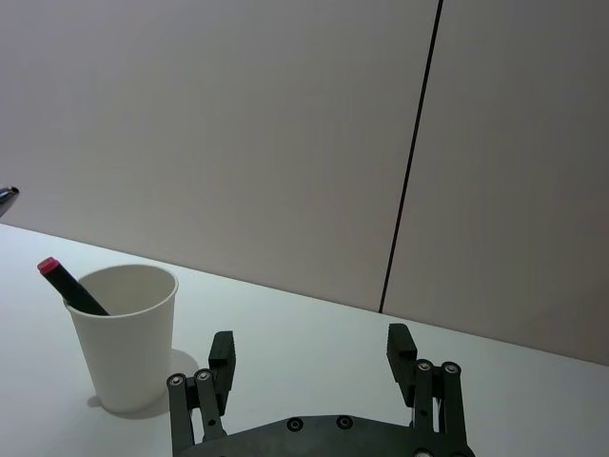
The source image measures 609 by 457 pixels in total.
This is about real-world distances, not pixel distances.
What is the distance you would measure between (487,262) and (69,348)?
47.9 cm

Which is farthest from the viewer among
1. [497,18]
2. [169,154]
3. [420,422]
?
[169,154]

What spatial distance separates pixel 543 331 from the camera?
1.482 feet

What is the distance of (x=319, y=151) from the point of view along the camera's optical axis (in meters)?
0.465

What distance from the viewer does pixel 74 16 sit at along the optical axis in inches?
19.21

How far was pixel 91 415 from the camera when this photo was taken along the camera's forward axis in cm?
32.5

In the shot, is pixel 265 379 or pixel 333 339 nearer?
pixel 265 379

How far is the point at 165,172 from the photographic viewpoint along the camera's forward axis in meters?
0.546

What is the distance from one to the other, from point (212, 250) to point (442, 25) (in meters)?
0.414

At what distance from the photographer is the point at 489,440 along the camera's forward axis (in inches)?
13.63

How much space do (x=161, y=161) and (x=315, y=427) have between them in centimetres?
50.3

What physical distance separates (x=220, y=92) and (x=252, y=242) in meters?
0.206

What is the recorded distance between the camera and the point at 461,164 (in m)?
0.417

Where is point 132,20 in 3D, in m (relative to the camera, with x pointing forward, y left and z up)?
(0.473, 0.217, 0.266)

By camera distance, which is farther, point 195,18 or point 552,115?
point 195,18

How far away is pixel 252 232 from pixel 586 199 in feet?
1.306

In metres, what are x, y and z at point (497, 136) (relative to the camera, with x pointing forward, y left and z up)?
(0.396, -0.207, 0.098)

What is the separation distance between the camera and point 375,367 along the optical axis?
0.420 m

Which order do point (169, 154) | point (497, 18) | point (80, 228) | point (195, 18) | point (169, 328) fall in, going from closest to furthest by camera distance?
point (169, 328), point (497, 18), point (195, 18), point (169, 154), point (80, 228)

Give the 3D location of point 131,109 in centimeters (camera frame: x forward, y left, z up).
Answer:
(52.4, 24.0, 16.7)

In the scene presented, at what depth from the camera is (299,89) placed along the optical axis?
1.470ft

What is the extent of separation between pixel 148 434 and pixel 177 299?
209mm

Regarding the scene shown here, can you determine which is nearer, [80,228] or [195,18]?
[195,18]
